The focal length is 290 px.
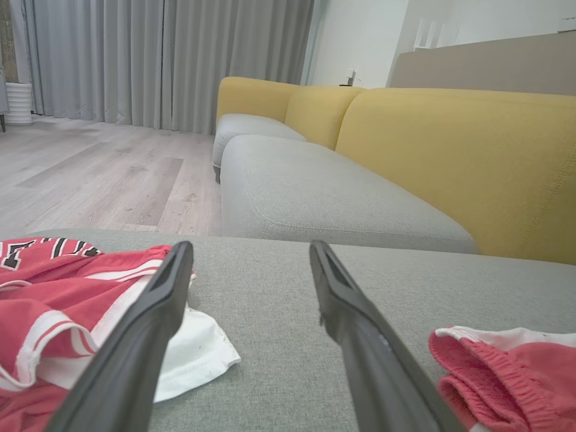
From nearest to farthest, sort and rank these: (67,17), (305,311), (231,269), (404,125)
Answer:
(305,311) < (231,269) < (404,125) < (67,17)

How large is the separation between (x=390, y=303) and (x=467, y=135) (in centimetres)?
74.5

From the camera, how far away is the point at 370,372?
0.065 metres

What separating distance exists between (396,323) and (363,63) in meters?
2.266

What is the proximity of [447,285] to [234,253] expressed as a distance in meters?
0.271

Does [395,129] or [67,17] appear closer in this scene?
[395,129]

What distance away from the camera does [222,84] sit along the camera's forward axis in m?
2.903

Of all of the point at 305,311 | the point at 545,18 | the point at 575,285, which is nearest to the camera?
the point at 305,311

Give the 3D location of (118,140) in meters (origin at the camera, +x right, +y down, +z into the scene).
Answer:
(-1.536, -0.697, 2.503)

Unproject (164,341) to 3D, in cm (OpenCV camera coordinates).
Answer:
(-3.2, 3.3, 7.1)

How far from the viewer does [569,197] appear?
0.666 meters

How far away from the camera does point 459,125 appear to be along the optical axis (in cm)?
90.8

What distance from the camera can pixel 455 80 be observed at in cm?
137.6

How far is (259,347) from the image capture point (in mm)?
230

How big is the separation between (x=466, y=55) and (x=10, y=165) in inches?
94.90

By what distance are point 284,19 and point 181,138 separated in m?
1.789

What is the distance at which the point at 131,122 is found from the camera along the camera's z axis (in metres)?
3.342

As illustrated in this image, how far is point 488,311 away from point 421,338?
0.120 meters

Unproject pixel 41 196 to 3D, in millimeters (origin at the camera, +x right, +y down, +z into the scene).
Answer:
(-1156, -96, 1225)

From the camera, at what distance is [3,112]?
206.8 centimetres

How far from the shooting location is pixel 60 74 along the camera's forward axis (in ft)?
9.747

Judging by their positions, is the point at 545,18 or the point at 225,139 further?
the point at 225,139

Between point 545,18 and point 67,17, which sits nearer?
point 545,18
